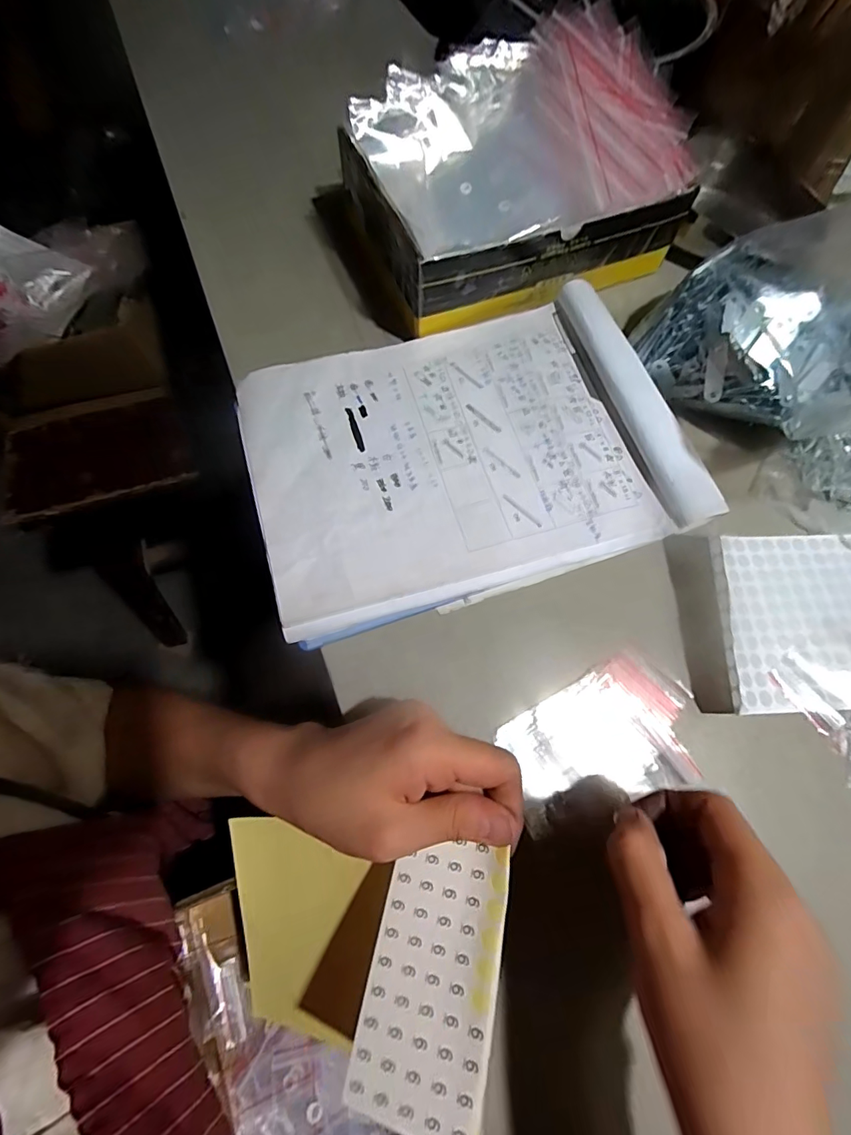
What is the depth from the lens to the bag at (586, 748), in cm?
29.5
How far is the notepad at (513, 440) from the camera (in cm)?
35.2
